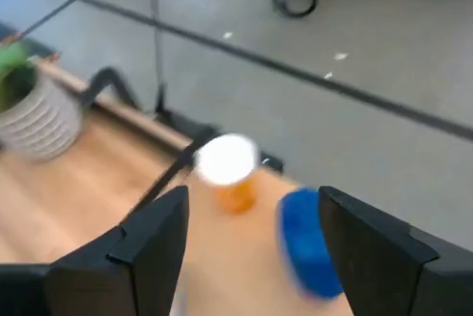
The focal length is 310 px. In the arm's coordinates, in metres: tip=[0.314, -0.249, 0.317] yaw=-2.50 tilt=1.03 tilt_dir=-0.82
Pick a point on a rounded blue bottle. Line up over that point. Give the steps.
Rounded blue bottle: at (307, 239)
Where the gripper would land: (279, 302)
Offset right in the image ≈ 0.021 m
Offset up in the image ≈ 0.017 m
Image right, in the arm's axes = (cos(yaw), sin(yaw)) = (cos(-2.50), sin(-2.50)) = (-0.801, -0.598)
Image up, in the arm's axes = (-sin(yaw), cos(yaw)) = (0.598, -0.801)
Move = offset right * image right + offset up * image up = 0.021 * (-0.801, -0.598) + 0.017 * (0.598, -0.801) = (-0.007, -0.026) m
Goal = tip + move = (0.314, -0.249) + (-0.007, -0.026) = (0.307, -0.275) m
Length of the move = sqrt((-0.007)^2 + (-0.026)^2) = 0.027 m
Lined up before the move (within 0.02 m)? 0.027 >= 0.02, so no
